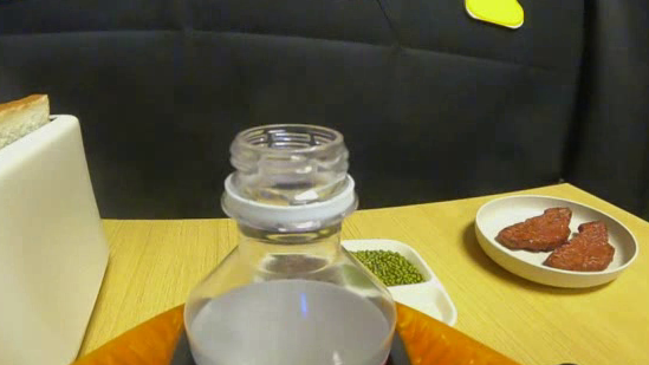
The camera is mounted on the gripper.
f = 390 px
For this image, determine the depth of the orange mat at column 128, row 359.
9.3 centimeters from the camera.

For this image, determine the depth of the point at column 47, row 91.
39.4 centimeters from the camera.

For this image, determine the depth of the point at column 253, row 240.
9.7 centimeters from the camera.

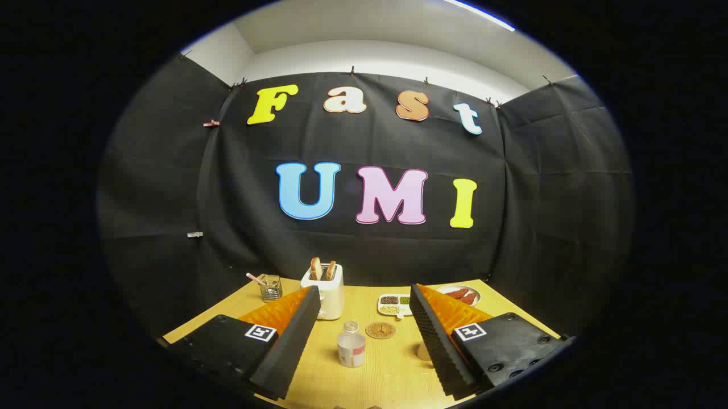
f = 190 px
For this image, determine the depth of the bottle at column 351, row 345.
27.2 centimeters from the camera.

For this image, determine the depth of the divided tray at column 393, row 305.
61.2 centimeters from the camera.

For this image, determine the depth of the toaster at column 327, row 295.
48.5 centimeters from the camera.

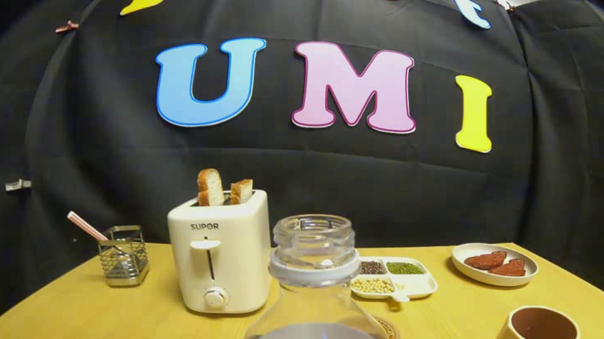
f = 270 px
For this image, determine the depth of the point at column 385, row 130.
70.9 centimeters from the camera.

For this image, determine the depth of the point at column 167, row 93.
65.4 centimeters from the camera.

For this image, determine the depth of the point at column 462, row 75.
76.3 centimeters from the camera.

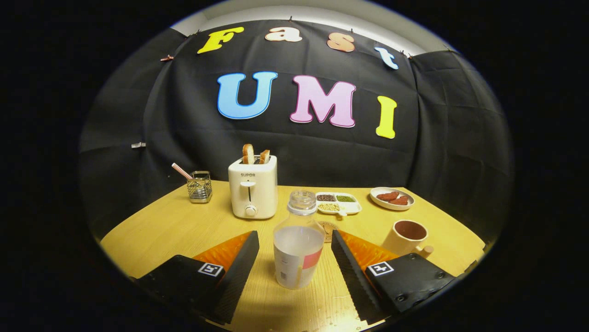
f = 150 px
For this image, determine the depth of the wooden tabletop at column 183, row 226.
29.2 centimeters from the camera.

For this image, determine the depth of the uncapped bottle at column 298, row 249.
13.7 centimeters from the camera.

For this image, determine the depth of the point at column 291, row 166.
73.3 centimeters from the camera.

